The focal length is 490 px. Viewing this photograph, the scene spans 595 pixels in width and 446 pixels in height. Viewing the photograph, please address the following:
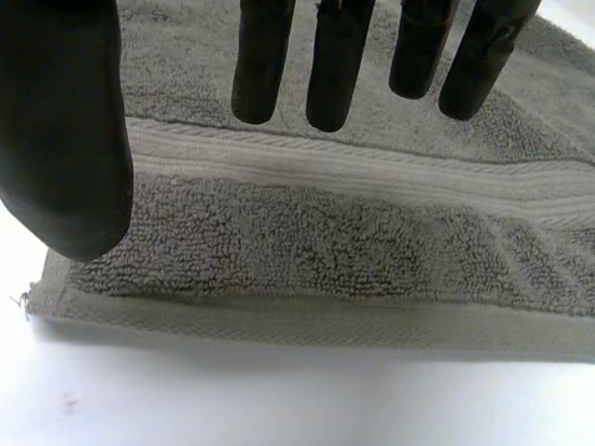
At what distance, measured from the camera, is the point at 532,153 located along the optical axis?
0.259 metres

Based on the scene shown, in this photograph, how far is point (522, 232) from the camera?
220 millimetres

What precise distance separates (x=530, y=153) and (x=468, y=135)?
0.032 meters

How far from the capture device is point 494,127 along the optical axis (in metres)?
0.269

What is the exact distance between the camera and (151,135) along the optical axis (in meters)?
0.202

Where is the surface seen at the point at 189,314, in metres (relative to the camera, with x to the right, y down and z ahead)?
(-0.033, 0.028, 0.149)

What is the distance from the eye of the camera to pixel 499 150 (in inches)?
10.21

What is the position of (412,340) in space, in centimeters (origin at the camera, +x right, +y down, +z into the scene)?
(3.9, 4.0, 16.8)

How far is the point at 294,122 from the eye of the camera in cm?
23.3

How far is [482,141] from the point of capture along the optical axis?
10.30 inches

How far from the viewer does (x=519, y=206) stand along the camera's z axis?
0.238m

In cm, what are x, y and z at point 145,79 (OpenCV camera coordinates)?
(-7.0, -6.6, 22.3)

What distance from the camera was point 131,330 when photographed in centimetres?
14.2
